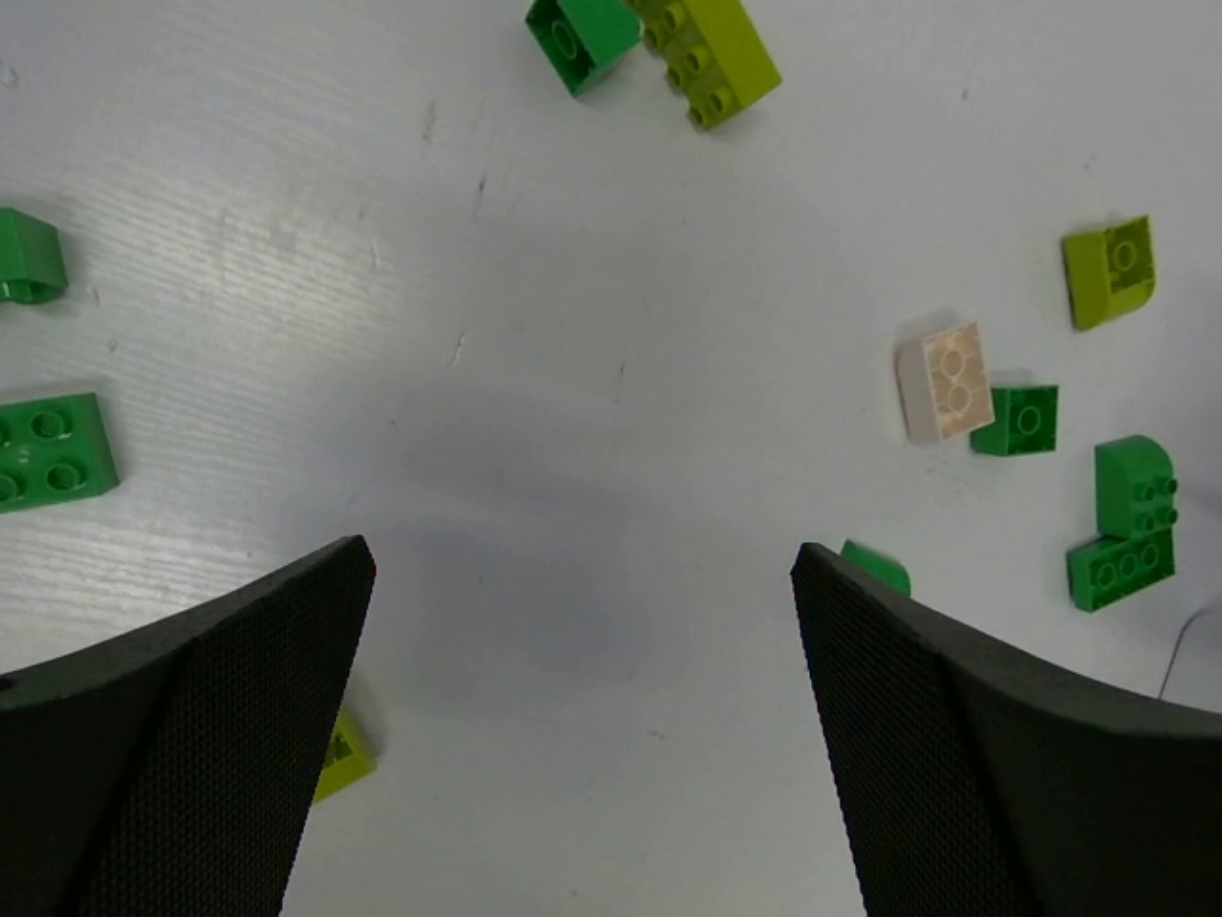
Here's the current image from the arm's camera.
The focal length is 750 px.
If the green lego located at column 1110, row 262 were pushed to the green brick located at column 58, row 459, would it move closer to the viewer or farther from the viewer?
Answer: Closer
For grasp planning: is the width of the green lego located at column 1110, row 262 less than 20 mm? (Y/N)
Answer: N
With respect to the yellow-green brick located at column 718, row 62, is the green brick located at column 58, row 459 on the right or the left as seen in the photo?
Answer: Left
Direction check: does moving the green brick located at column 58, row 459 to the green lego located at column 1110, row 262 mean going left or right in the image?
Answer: Right
